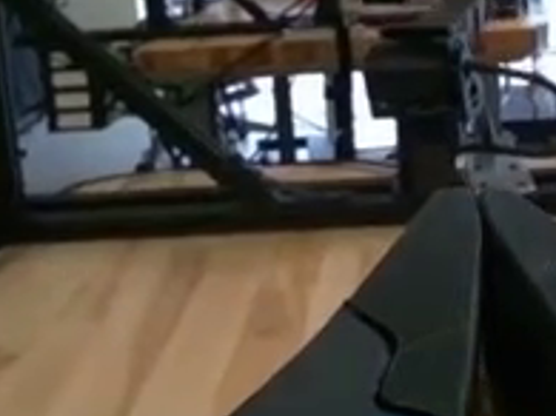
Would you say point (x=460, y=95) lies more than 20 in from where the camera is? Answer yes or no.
Yes.
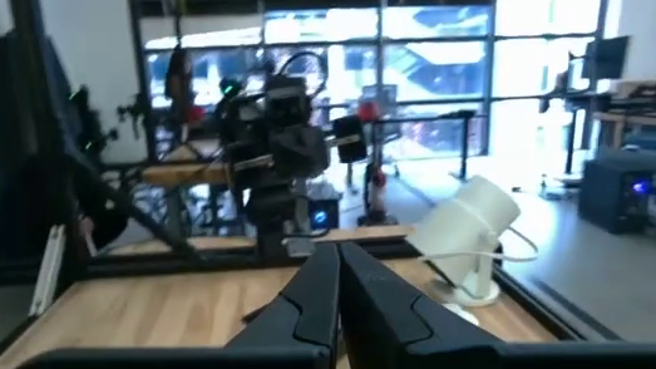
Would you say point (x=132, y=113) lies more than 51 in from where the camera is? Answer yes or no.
Yes.
